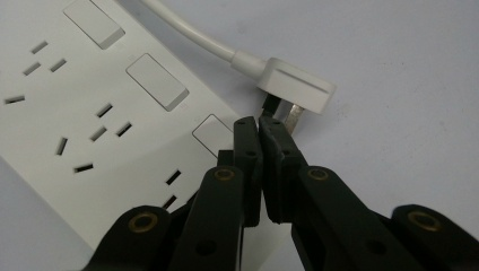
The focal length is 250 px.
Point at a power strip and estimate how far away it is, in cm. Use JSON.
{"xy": [115, 123], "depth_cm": 11.1}
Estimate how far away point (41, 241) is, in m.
0.119
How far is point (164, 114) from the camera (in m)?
0.114
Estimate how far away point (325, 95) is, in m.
0.114
